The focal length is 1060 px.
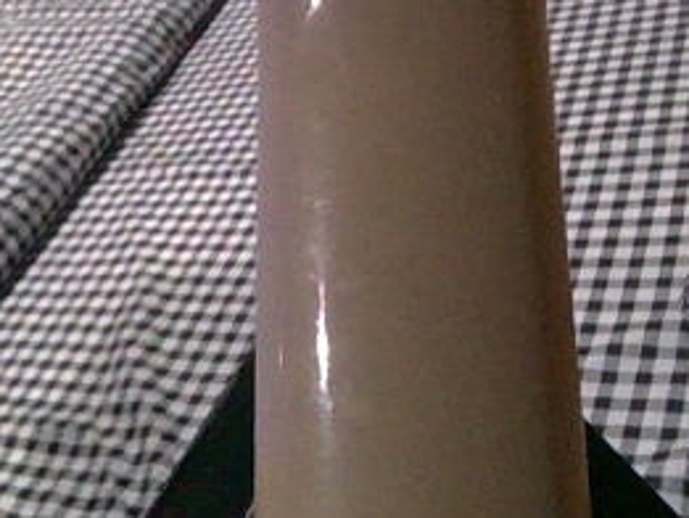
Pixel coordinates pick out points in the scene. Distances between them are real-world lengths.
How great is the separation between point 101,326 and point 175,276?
7.7 cm

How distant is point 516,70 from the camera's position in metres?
0.079

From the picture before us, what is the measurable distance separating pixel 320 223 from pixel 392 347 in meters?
0.010

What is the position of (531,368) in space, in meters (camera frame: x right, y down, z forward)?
(0.013, 0.007, 0.073)

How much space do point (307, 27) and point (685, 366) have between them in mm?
634

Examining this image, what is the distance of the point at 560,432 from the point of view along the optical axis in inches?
2.91

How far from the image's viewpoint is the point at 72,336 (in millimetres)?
923

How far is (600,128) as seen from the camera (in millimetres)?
892

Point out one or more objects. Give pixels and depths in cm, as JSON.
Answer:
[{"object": "brush", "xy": [413, 22], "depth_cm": 7.8}]

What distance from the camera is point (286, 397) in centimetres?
7.4

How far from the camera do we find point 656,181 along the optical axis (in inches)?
32.28

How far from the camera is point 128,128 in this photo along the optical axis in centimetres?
118.7

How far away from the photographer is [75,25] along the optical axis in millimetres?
1311

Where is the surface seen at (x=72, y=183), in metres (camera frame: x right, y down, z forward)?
(-0.289, -0.080, 1.102)
